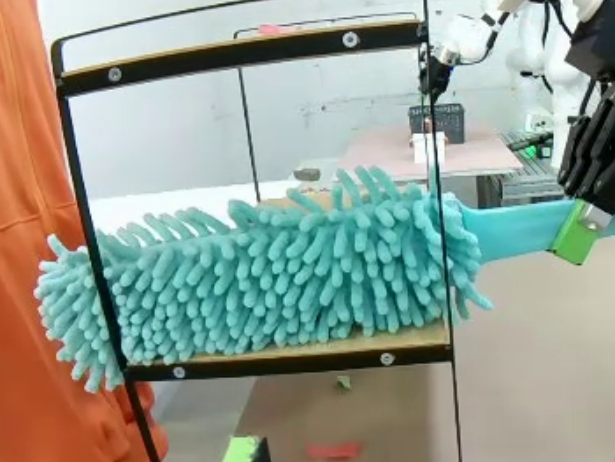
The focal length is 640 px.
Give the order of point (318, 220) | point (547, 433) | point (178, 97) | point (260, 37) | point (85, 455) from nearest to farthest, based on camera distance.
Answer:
point (260, 37), point (318, 220), point (547, 433), point (85, 455), point (178, 97)

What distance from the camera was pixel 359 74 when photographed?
3632 mm

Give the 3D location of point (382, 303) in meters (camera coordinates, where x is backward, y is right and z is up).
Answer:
(-0.362, 0.042, -0.041)

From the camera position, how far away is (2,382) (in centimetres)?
50.4

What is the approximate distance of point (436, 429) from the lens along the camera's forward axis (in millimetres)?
538

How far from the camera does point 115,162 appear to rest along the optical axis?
2.403m

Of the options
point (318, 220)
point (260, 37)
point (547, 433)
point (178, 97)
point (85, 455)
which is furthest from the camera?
point (178, 97)

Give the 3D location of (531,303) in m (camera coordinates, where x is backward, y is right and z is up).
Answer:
(-0.750, 0.276, -0.089)

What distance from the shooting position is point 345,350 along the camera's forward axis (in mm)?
362

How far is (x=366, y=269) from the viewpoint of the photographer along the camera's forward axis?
361 millimetres

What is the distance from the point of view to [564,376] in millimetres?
578

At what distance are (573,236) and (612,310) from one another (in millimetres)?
392

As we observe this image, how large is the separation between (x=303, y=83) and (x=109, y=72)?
135.39 inches

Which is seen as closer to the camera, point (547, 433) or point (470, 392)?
point (547, 433)

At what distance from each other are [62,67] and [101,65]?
0.97 inches

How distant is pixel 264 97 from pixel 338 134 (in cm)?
49.2

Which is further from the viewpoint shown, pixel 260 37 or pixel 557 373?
pixel 557 373

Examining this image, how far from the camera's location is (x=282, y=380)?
660 millimetres

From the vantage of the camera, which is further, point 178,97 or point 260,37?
point 178,97

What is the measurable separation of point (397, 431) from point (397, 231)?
0.259 m

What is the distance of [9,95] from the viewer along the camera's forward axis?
560 millimetres

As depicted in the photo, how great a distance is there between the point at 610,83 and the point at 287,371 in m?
0.271

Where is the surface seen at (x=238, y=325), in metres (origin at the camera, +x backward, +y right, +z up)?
(-0.373, -0.042, -0.056)
